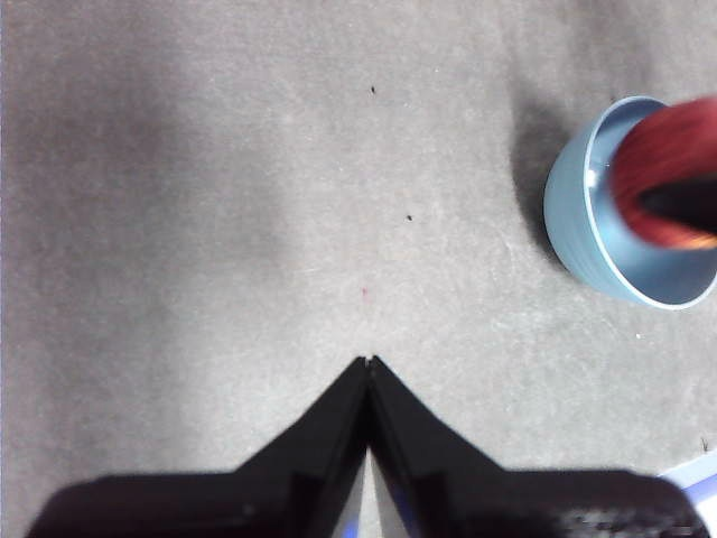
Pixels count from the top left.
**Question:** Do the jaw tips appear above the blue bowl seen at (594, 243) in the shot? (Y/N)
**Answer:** N.

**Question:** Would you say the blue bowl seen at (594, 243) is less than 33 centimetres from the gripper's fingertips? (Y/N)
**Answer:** Y.

